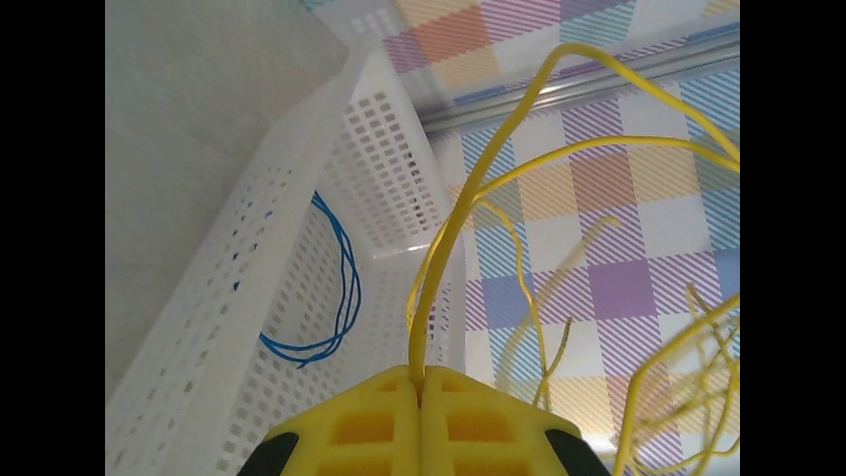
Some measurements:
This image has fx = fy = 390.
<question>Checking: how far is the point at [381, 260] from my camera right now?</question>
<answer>Around 0.444 meters.</answer>
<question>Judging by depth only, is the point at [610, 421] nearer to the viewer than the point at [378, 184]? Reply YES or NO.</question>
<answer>NO</answer>
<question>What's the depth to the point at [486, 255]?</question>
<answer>0.695 meters or so.</answer>
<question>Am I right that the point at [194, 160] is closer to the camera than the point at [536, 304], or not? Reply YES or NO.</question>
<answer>YES</answer>
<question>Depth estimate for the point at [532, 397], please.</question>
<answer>Approximately 0.654 meters.</answer>
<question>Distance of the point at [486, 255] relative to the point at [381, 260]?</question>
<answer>Straight line: 0.297 meters.</answer>
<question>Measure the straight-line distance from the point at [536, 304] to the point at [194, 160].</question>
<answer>Just about 0.560 meters.</answer>
